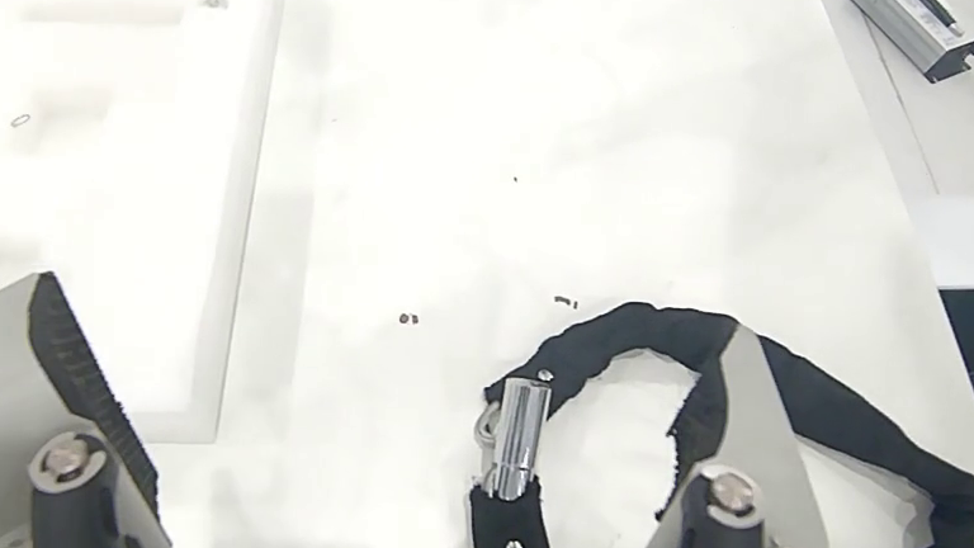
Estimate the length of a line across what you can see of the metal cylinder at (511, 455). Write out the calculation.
True size ≈ 4.9 cm
Opposite edges: (501, 497), (530, 379)
Size in pixels = √((530 − 501)² + (497 − 379)²) = 122 px
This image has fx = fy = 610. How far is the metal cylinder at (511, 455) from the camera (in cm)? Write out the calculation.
Depth = focal length × true size / size in pixels = 610 × 4.9 / 122 = 24.5 cm
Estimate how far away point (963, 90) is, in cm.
119.3
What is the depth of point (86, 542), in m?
0.075
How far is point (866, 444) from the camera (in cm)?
26.8
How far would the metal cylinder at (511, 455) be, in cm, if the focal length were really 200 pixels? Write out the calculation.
Depth = focal length × true size / size in pixels = 200 × 4.9 / 122 = 8.0 cm
